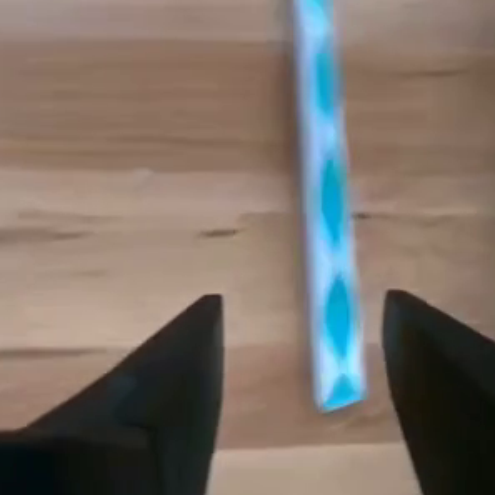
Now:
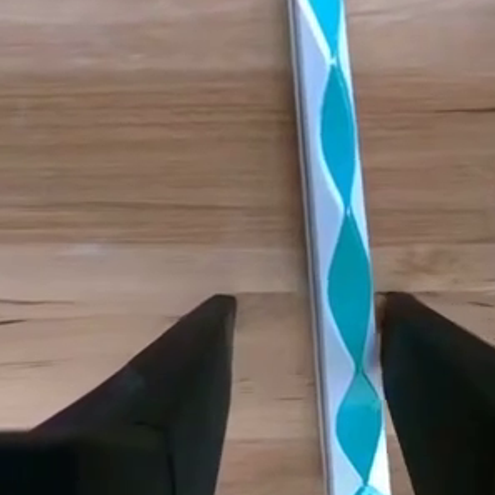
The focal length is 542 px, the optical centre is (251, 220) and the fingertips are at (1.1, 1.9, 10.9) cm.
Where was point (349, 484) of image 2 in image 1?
[330, 372]
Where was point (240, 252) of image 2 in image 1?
[248, 179]
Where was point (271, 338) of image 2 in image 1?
[269, 250]
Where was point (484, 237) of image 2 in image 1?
[421, 172]
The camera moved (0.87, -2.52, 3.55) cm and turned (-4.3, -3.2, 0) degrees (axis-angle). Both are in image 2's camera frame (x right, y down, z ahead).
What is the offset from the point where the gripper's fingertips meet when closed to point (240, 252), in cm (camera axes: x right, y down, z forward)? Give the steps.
Match in image 1: (248, 179)
Lens distortion: small
Without the rotation = (248, 179) rotated by (4.3, 3.2, 0) degrees = (278, 138)
Shift in y = 138 - 252 = -114 px
Pixels from centre = 138 - 220 = -82 px
Depth = (focal length · move down - pixels from centre · move ahead) / shift = (542 · (-2.52) - (-82) · 3.55) / (-114) = (-1365.84 - (-291.1)) / (-114) = -1074.74 / (-114) = 9.4 cm
Right of the camera = (x - centre x) · depth / focal length = (240 - 251) · 9.4 / 542 = -0.2 cm
Down from the camera = (y - centre y) · depth / focal length = (252 - 220) · 9.4 / 542 = 0.6 cm
From the fingertips = (right, down, depth) - fingertips = (-0.2, 0.6, 9.4) - (1.1, 1.9, 10.9) = (-1.3, -1.3, -1.5) cm
If I closed now, would that point be between the fingertips? maybe
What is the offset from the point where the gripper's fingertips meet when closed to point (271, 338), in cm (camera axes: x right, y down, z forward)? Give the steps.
Match in image 1: (269, 250)
Lens distortion: small
Without the rotation = (269, 250) rotated by (4.3, 3.2, 0) degrees = (299, 209)
Shift in y = 209 - 338 = -129 px
Pixels from centre = 209 - 220 = -11 px
Depth = (focal length · move down - pixels from centre · move ahead) / shift = (542 · (-2.52) - (-11) · 3.55) / (-129) = (-1365.84 - (-39.05)) / (-129) = -1326.79 / (-129) = 10.3 cm
Right of the camera = (x - centre x) · depth / focal length = (271 - 251) · 10.3 / 542 = 0.4 cm
Down from the camera = (y - centre y) · depth / focal length = (338 - 220) · 10.3 / 542 = 2.2 cm
From the fingertips = (right, down, depth) - fingertips = (0.4, 2.2, 10.3) - (1.1, 1.9, 10.9) = (-0.7, 0.3, -0.6) cm
If I closed now, would that point be between the fingertips? yes
